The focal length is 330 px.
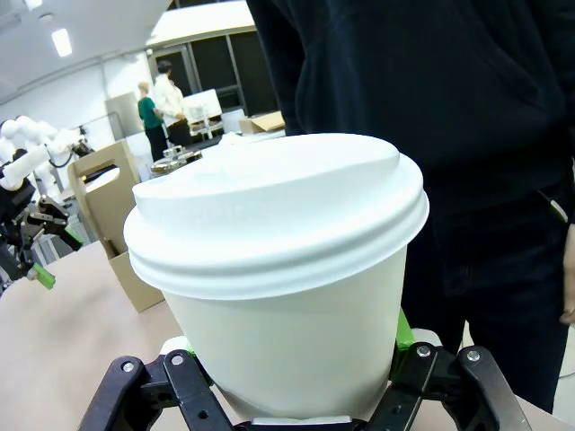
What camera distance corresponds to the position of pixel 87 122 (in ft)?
16.570

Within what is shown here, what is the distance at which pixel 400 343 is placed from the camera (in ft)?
0.341

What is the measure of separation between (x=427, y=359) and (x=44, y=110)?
6.578 m

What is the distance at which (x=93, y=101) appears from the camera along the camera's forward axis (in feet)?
16.503

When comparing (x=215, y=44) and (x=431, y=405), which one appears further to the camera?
(x=215, y=44)

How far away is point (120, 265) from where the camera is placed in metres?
0.400

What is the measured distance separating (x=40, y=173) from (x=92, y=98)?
145.10 inches

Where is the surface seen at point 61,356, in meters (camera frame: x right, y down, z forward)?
(-0.315, 0.187, 0.353)

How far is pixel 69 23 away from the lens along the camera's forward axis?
2.710 meters

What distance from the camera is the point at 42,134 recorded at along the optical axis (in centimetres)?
170.4

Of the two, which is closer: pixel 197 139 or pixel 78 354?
pixel 78 354

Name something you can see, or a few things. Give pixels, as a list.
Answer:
- lid (270,202)

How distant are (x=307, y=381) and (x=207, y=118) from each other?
5144 mm

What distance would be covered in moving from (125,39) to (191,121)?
2.026m

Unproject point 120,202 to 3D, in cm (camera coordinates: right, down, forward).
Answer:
(-25.9, -3.2, 46.5)

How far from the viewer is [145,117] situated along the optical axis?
411.4 centimetres

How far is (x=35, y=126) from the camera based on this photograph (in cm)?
162.1

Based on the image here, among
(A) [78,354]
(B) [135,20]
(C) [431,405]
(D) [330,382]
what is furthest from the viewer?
(B) [135,20]
